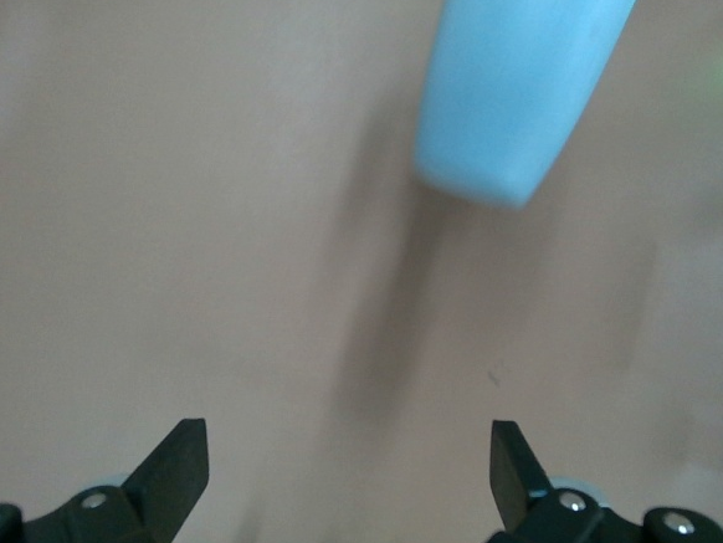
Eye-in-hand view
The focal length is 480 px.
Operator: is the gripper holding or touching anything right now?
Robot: no, its fingers are open with nothing between them.
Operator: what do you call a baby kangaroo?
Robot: a baby kangaroo is called a joey.
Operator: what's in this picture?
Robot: a smooth light-blue object pokes in from the top over a plain beige-grey surface, with two black gripper fingers at the bottom.
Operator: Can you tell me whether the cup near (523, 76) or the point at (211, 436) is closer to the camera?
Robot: the cup near (523, 76)
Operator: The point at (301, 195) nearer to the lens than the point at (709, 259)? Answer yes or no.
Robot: yes
